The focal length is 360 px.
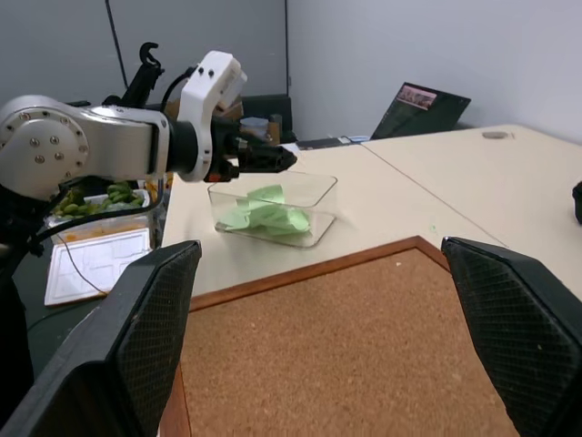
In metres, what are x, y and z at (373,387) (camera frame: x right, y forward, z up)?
(0.059, 0.241, -0.115)

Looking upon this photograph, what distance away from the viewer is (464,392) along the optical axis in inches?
9.21

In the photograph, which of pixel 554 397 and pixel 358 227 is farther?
pixel 358 227

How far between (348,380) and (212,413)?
9.4 cm

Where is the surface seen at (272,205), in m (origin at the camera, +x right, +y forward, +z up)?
(-0.018, 0.451, 0.015)

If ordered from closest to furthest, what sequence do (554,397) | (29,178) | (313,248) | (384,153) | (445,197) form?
1. (554,397)
2. (29,178)
3. (313,248)
4. (445,197)
5. (384,153)

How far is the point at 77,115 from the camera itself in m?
0.26

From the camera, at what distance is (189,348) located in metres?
0.29

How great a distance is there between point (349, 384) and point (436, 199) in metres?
0.36

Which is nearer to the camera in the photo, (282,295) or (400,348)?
(400,348)

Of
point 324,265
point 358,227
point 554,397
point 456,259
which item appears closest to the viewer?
point 554,397

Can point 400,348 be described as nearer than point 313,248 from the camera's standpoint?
Yes

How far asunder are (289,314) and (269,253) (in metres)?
0.11

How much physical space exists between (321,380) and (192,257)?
0.19 m

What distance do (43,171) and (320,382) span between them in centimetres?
25.1

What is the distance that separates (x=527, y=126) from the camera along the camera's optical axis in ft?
2.85

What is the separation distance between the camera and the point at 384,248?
0.40m

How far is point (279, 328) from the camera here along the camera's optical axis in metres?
0.30

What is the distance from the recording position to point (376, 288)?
33.4 cm

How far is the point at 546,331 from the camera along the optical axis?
0.06 meters

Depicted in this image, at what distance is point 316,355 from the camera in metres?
0.27

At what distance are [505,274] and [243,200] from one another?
1.374 feet

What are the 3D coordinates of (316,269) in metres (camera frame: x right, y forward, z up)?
(0.030, 0.370, -0.053)
